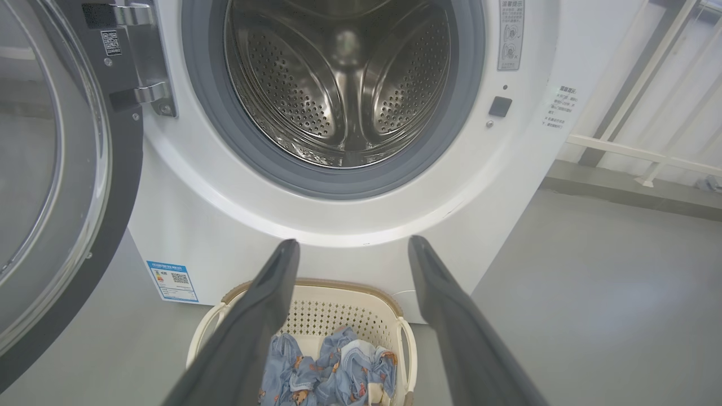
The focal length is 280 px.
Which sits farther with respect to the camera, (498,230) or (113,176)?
(498,230)

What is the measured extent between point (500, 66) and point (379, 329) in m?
0.417

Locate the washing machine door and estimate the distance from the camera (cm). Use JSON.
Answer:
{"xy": [56, 170], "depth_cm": 20.2}

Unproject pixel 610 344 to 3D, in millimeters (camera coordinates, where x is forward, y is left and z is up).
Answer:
(582, -548, -323)

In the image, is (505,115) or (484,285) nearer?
(505,115)

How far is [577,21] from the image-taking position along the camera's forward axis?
0.251 metres

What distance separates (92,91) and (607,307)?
101.0 centimetres

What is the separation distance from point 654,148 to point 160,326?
179.3 cm

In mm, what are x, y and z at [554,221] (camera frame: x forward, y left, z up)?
(966, -684, -90)

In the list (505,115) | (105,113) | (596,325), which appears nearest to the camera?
(105,113)

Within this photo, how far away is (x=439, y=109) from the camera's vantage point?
32.2cm

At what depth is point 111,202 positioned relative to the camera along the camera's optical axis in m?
0.255

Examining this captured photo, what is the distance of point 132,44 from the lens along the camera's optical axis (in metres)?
0.244

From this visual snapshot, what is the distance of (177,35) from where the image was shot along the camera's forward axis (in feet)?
0.871

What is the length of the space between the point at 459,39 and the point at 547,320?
63.7cm

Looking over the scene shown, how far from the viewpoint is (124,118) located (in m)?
0.250

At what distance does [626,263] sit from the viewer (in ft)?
2.727

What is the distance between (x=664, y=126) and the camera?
108.1cm
